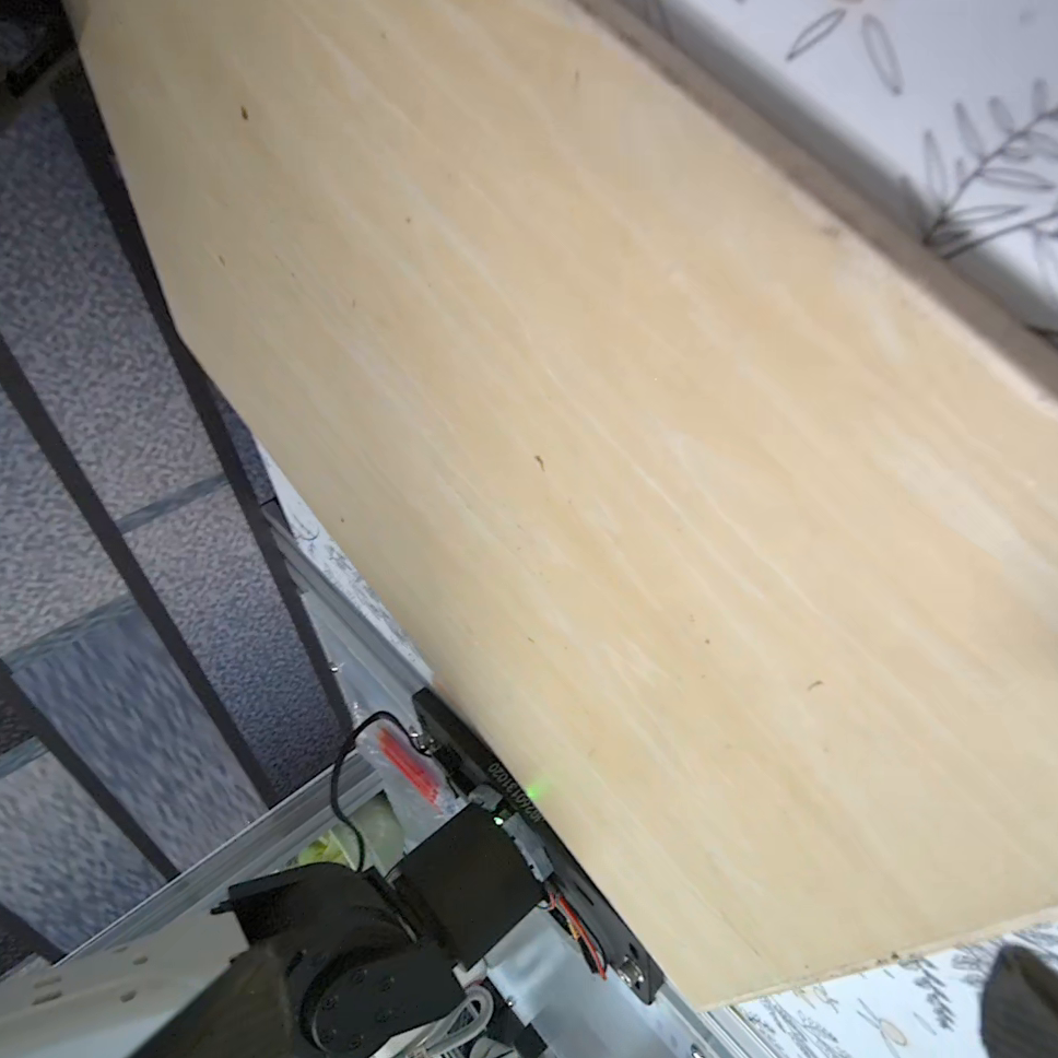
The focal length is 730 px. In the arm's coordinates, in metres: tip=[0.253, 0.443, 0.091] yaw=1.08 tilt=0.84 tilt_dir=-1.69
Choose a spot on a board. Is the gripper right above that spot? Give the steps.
Board: pixel (897, 672)
Going straight down, the gripper lands at: (929, 669)
Offset right in the image: about -0.005 m
Offset up in the image: about -0.005 m
Image right, in the arm's axes = (cos(yaw), sin(yaw)) = (cos(1.08), sin(1.08)) = (0.471, 0.882)
Image up, in the arm's axes = (-sin(yaw), cos(yaw)) = (-0.882, 0.471)
Move = offset right * image right + offset up * image up = -0.005 * (0.471, 0.882) + (-0.005) * (-0.882, 0.471) = (0.002, -0.007) m
Goal = tip + move = (0.253, 0.443) + (0.002, -0.007) = (0.255, 0.436) m
Length of the move = sqrt(0.002^2 + (-0.007)^2) = 0.007 m
Lined up (within 0.02 m)? 0.007 < 0.02, so yes
